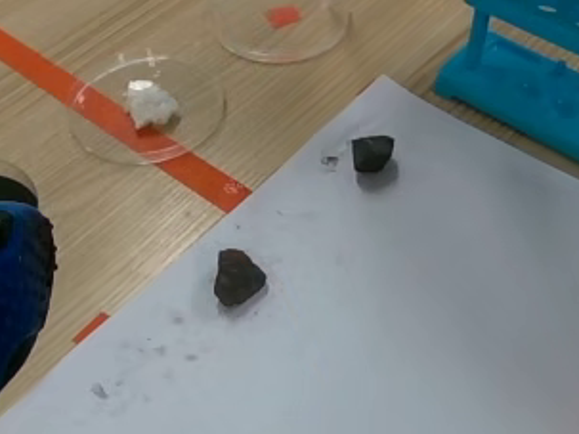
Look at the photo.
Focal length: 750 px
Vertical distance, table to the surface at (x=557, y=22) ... 0.075 m.
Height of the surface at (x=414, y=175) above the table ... 0.000 m.
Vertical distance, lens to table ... 0.306 m.
